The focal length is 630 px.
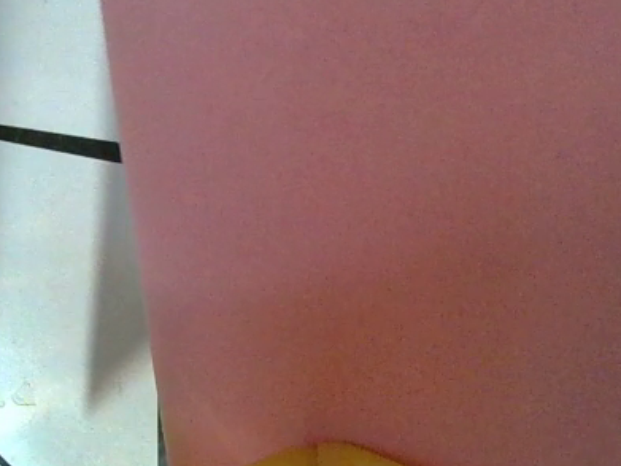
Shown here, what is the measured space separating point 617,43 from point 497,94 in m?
0.012

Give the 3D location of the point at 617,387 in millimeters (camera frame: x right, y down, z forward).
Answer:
(32, 16, 65)

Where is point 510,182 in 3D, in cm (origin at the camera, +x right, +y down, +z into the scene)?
(2.2, -0.6, 6.9)

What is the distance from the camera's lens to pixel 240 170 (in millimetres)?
94

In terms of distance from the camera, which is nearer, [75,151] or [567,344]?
[567,344]

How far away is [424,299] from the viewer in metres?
0.078

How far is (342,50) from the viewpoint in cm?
7.9

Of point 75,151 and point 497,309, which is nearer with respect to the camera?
point 497,309

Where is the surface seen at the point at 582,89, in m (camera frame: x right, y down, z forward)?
(0.027, -0.014, 0.062)

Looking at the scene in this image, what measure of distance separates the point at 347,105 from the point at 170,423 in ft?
0.239

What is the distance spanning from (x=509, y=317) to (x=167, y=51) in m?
0.065

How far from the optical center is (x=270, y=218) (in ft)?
0.302

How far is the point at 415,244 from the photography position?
7.8cm

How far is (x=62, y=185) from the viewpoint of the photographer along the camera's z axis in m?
0.139

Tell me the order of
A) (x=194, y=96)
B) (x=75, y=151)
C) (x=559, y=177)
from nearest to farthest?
(x=559, y=177)
(x=194, y=96)
(x=75, y=151)

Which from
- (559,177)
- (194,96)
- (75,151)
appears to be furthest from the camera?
(75,151)

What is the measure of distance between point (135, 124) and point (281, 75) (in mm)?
35

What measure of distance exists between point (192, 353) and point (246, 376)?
0.013 metres

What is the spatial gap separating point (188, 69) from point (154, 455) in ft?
0.257

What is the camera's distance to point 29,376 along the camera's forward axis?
0.165 m

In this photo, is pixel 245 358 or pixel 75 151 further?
pixel 75 151

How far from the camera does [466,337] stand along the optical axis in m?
0.075

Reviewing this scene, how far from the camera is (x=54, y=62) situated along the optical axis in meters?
0.134
